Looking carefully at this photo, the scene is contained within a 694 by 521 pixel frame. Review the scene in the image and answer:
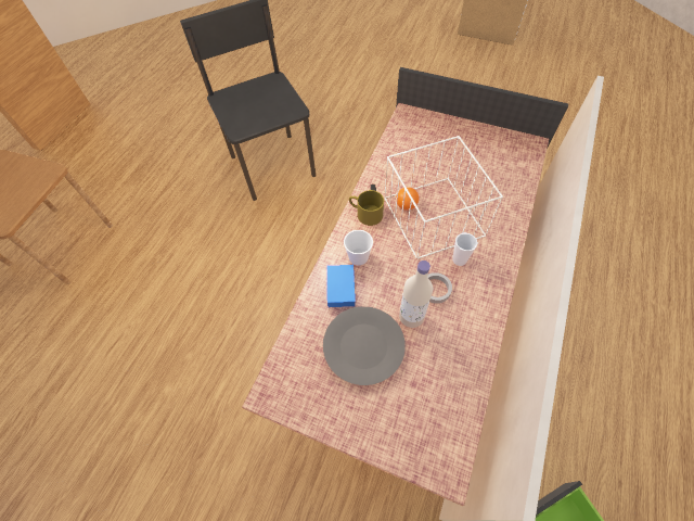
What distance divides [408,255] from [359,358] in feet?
1.270

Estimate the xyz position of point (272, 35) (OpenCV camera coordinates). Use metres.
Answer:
(-0.378, -1.145, 2.153)

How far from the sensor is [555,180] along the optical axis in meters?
1.541

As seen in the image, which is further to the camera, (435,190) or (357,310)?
(435,190)

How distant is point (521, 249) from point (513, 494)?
0.776m

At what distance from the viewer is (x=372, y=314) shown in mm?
1278

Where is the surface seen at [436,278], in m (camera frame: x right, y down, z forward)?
(0.285, 0.057, 1.345)

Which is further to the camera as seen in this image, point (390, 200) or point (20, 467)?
point (20, 467)

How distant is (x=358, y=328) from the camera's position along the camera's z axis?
1.268 metres

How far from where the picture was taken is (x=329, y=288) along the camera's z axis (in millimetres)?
1305

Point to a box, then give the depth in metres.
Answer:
(341,286), 1.308 metres

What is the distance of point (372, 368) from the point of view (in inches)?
47.33

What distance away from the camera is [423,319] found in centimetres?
125.5

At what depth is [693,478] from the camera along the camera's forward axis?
166.1cm

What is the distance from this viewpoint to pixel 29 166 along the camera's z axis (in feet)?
6.614

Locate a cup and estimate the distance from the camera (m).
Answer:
[358, 244], 1.398 m

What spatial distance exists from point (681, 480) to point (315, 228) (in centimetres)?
194.0

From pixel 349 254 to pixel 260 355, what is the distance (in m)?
0.893

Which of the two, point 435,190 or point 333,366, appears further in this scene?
point 435,190
